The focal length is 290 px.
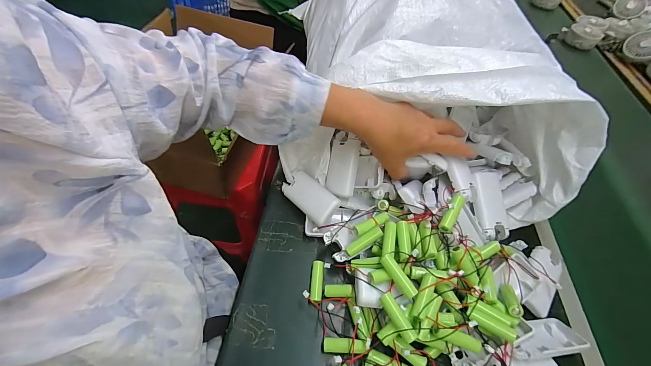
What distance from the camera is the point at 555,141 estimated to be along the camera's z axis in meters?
0.395

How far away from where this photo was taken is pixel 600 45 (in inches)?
33.29

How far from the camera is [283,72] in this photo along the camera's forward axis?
32.4cm

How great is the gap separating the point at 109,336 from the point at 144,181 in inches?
3.80

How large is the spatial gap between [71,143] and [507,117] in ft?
1.904

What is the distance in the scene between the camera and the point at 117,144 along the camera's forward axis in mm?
191

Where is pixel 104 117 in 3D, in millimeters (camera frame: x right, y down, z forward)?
(-141, -42, 188)

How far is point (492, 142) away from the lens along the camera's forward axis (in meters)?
0.452

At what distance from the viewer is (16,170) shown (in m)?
0.148

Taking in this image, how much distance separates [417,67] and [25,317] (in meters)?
0.405

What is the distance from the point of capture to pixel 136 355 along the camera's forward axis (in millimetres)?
189

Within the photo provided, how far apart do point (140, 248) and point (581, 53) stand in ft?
3.881

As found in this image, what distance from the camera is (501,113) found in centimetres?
51.8

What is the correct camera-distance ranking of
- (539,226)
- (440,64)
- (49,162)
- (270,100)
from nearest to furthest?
(49,162), (270,100), (440,64), (539,226)

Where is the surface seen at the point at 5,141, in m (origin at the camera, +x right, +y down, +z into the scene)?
(-0.145, -0.019, 0.133)

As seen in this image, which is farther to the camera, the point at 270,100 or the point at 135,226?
the point at 270,100

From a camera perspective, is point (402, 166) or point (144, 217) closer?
point (144, 217)

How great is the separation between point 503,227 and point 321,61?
37.0 centimetres

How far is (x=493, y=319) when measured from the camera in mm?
313

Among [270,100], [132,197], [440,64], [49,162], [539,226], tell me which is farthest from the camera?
[539,226]

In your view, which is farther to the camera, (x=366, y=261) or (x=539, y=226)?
(x=539, y=226)

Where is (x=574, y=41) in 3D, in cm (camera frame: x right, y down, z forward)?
(73.5, -41.8, 86.9)

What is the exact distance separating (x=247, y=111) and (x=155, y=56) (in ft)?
0.356
